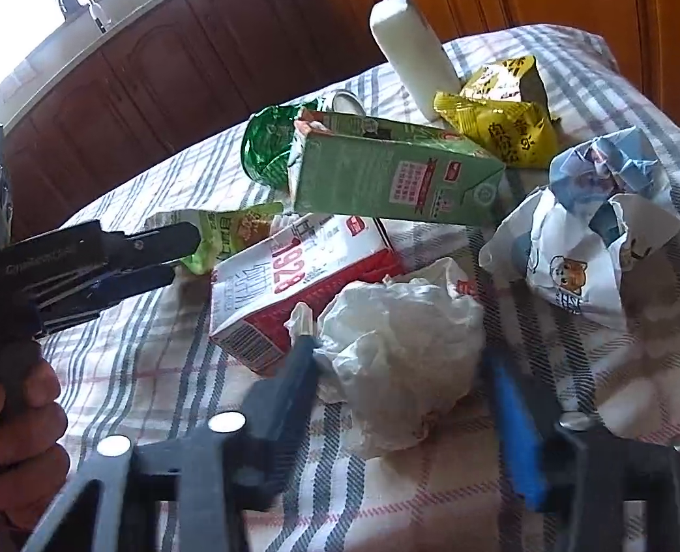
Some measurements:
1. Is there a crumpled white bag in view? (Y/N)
Y
